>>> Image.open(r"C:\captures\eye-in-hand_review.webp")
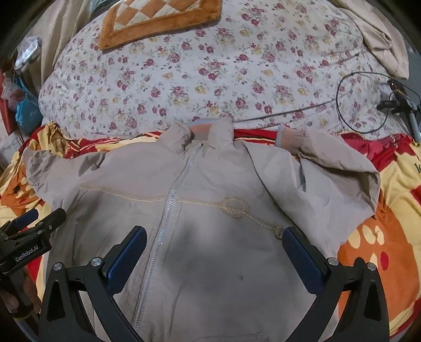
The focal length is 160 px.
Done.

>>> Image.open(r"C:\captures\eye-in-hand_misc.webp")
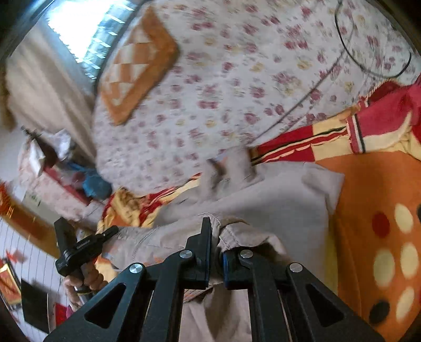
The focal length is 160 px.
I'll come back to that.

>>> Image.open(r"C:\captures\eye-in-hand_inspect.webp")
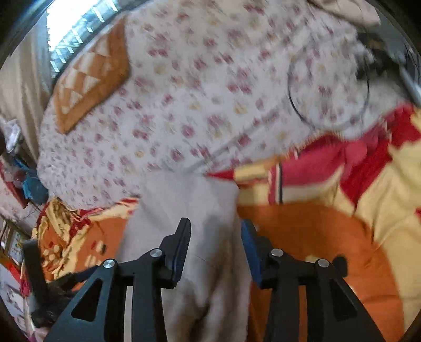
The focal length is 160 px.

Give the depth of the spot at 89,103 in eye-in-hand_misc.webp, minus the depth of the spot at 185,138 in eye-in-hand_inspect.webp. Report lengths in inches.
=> 11.7 in
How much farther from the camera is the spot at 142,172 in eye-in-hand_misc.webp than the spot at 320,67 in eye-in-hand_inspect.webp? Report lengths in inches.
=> 14.9 in
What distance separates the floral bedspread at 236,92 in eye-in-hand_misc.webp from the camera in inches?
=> 12.3 in
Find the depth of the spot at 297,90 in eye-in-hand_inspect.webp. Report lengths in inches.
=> 10.3 in
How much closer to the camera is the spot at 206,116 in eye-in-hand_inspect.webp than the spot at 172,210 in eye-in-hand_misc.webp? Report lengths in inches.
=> 3.3 in
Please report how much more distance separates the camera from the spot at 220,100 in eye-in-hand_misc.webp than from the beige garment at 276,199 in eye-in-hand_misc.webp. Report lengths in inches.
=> 5.4 in
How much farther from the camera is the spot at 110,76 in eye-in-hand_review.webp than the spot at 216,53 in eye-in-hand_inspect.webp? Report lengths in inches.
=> 2.8 in
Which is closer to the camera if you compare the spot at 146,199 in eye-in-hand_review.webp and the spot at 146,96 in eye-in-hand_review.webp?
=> The spot at 146,199 in eye-in-hand_review.webp
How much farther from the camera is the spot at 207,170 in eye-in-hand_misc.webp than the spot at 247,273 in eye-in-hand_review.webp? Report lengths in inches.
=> 9.3 in
